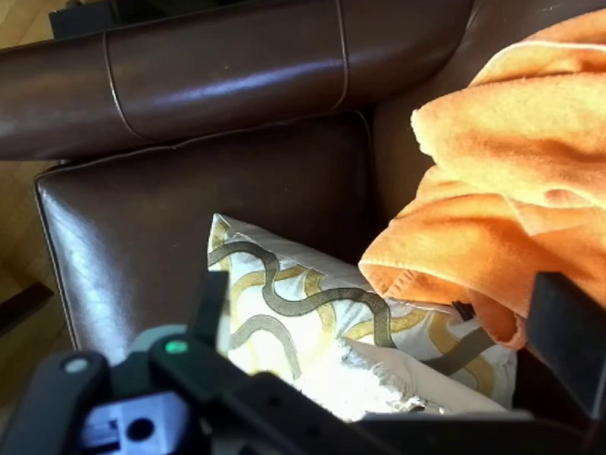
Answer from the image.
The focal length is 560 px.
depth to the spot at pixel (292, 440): 3.2 inches
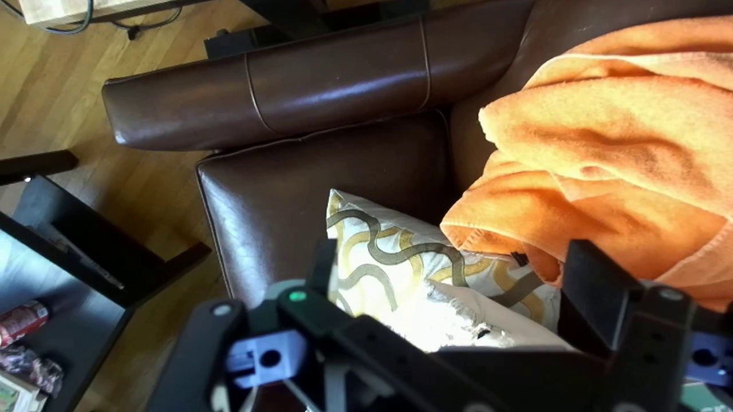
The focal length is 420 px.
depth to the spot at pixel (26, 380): 37.0 inches
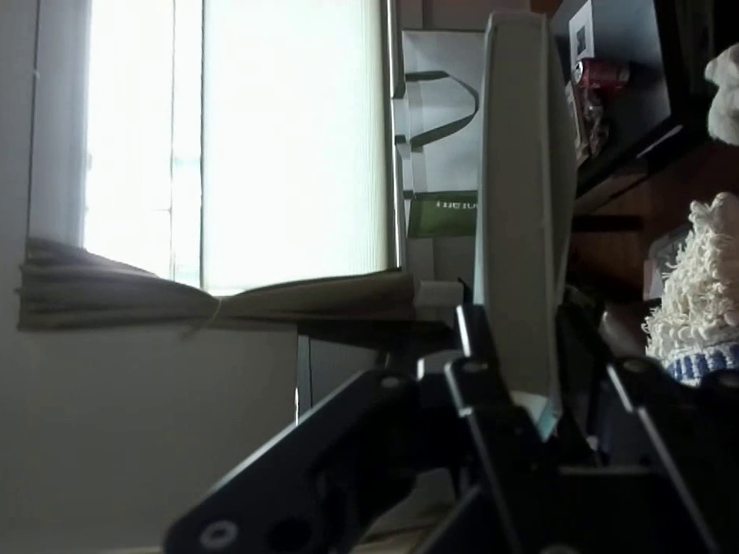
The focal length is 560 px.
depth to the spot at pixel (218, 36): 95.9 inches
